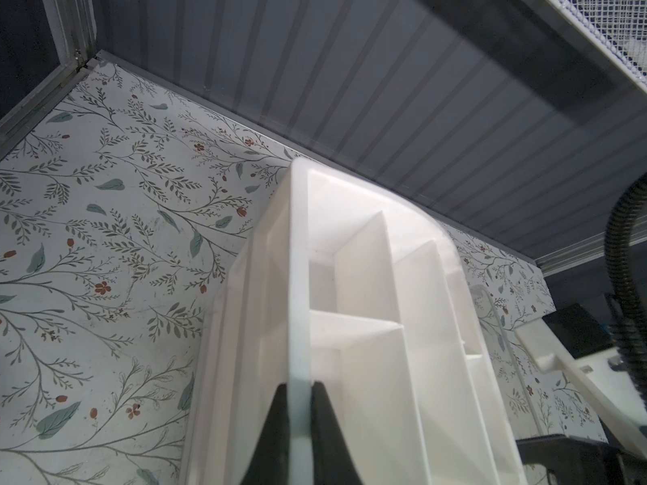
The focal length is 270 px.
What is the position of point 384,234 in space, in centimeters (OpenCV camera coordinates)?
(4.3, -0.5, 20.1)

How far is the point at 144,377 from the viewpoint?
0.897 feet

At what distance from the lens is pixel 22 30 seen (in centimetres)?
33.5

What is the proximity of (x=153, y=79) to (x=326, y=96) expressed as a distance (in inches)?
12.22

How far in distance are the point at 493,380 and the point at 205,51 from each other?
22.61 inches

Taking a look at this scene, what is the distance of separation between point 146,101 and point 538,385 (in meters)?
0.888

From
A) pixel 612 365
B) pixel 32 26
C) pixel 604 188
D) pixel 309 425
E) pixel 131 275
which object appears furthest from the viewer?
pixel 604 188

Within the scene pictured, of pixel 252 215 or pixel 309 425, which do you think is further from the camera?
pixel 252 215

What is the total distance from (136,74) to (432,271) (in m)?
0.549

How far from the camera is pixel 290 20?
41.9 cm

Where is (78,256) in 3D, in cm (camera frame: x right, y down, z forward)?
(-28.4, 1.5, 28.8)

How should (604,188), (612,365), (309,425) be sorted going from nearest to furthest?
(309,425) < (612,365) < (604,188)

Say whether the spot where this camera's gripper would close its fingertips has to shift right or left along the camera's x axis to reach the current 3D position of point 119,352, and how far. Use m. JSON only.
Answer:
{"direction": "left", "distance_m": 0.211}

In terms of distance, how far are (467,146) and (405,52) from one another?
231mm

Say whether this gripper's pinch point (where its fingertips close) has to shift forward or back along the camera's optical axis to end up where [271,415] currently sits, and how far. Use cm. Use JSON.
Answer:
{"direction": "back", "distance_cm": 1.8}

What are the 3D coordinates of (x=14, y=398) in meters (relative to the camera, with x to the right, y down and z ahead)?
(-0.280, 0.132, 0.219)

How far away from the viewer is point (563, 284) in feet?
2.694

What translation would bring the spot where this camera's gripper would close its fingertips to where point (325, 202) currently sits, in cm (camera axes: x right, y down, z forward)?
(1.0, -7.6, 9.5)

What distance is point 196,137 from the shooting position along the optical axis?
44.1 cm

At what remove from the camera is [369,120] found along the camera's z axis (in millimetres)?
544

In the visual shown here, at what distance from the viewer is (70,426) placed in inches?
9.07

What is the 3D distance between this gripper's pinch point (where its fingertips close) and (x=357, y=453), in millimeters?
123

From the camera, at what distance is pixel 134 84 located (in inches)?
16.79

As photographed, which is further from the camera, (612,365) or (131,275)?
(131,275)

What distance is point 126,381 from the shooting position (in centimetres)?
26.4

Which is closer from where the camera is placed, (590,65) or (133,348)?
(133,348)

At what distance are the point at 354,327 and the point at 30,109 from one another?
1.725ft
